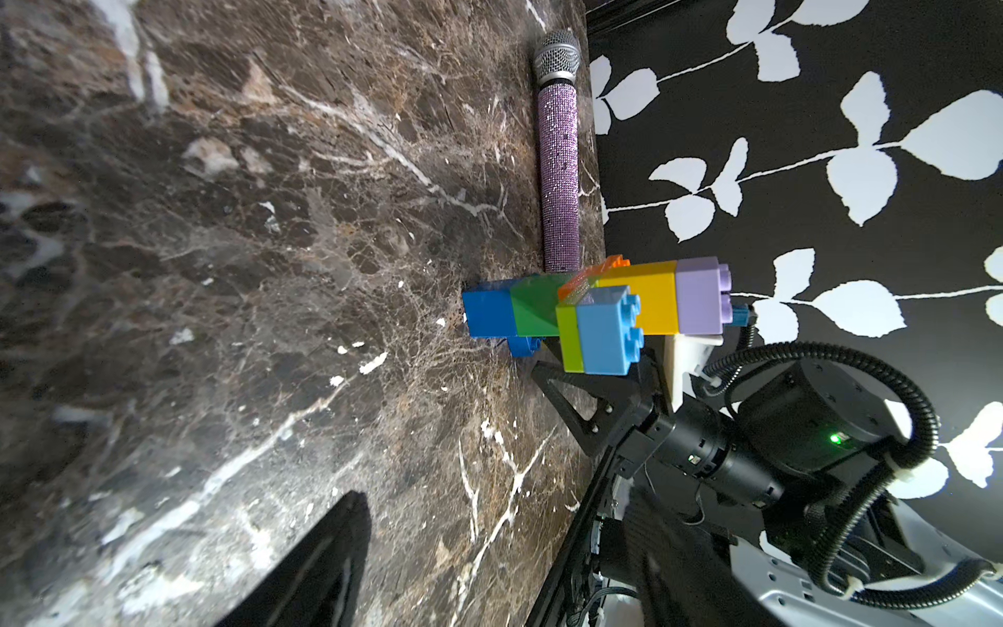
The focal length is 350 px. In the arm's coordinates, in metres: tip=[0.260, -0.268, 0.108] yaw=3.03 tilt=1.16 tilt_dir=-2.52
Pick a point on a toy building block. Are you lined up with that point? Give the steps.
Toy building block: pixel (596, 310)
Going straight down, the gripper lands at: (290, 462)
Error right in the picture ≈ 0.073 m
Error up in the picture ≈ 0.058 m
Picture right, in the arm's axes = (cos(yaw), sin(yaw)) = (cos(3.03), sin(3.03)) = (-0.994, 0.111)
Picture up, in the arm's axes = (-sin(yaw), cos(yaw)) = (-0.111, -0.994)
Move = error right · picture right + error up · picture up = 0.073 · (-0.994, 0.111) + 0.058 · (-0.111, -0.994) = (-0.079, -0.050) m
New position = tip + move = (0.260, -0.268) + (-0.079, -0.050) = (0.181, -0.318) m
Distance to move = √((-0.079)² + (-0.050)²) = 0.093 m
Lined up (within 0.02 m)? 0.093 ≥ 0.02, so no
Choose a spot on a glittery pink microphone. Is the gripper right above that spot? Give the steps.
Glittery pink microphone: pixel (559, 162)
Going straight down, the gripper lands at: (290, 462)
Error right in the picture ≈ 0.235 m
Error up in the picture ≈ 0.236 m
Picture right, in the arm's axes = (cos(yaw), sin(yaw)) = (cos(3.03), sin(3.03)) = (-0.994, 0.111)
Picture up, in the arm's axes = (-sin(yaw), cos(yaw)) = (-0.111, -0.994)
Move = error right · picture right + error up · picture up = 0.235 · (-0.994, 0.111) + 0.236 · (-0.111, -0.994) = (-0.260, -0.208) m
New position = tip + move = (0.260, -0.268) + (-0.260, -0.208) = (0.000, -0.476) m
Distance to move = √((-0.260)² + (-0.208)²) = 0.333 m
Lined up (within 0.02 m)? 0.333 ≥ 0.02, so no
